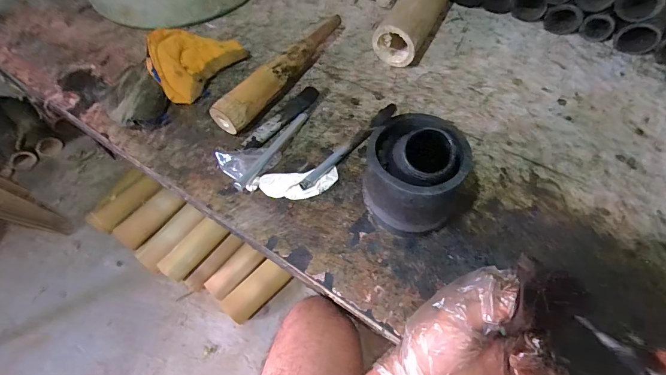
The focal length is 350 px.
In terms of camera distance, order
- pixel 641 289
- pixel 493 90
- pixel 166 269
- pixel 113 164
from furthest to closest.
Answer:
pixel 113 164, pixel 166 269, pixel 493 90, pixel 641 289

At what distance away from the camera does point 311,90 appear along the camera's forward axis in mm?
547

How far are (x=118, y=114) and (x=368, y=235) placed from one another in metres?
0.409

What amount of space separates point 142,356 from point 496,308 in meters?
0.902

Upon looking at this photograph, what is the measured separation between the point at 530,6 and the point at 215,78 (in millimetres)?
535

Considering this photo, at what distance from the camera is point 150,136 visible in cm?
51.8

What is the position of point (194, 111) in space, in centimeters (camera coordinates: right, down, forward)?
(-21.7, -11.9, 54.2)

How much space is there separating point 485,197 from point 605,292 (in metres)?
0.156

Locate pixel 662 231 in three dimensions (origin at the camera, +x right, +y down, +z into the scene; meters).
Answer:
(0.383, 0.051, 0.401)

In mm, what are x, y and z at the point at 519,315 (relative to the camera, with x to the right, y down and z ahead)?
(151, 103, 280)

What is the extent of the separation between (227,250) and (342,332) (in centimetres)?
60.6

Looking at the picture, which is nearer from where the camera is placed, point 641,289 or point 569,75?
point 641,289

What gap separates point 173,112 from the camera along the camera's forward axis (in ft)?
1.749

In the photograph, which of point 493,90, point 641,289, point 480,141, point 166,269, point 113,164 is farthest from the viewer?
point 113,164

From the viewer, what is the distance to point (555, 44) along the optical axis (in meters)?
0.565

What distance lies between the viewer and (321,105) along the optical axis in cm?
53.1

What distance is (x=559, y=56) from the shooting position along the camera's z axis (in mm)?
556

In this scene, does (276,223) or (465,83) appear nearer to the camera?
(276,223)

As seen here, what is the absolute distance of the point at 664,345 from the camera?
34.1 centimetres

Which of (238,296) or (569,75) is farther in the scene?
(238,296)

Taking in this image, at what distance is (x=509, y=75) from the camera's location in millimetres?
542

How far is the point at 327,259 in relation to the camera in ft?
1.332

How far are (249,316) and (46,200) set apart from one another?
2.620 ft
